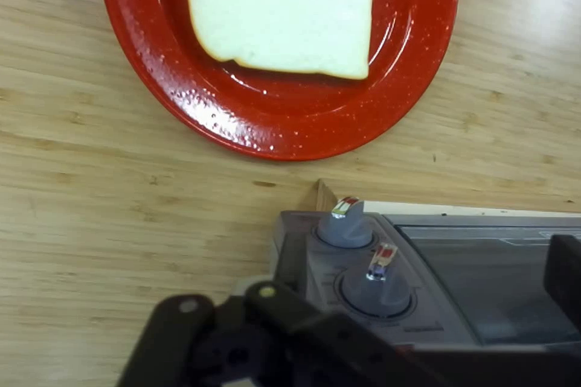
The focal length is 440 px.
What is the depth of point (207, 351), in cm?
10.5
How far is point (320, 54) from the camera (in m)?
0.33
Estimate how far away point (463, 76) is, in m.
0.39
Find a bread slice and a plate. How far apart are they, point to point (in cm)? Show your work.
Bread slice: at (278, 23), depth ≈ 32.0 cm
Plate: at (278, 115), depth ≈ 34.9 cm
Offset in the image plane ≈ 6.2 cm
Depth offset = 34.9 − 32.0 = 2.9 cm
Distance = √(offset in the image plane² + depth offset²) = √(6.2² + 2.9²) = 6.8 cm
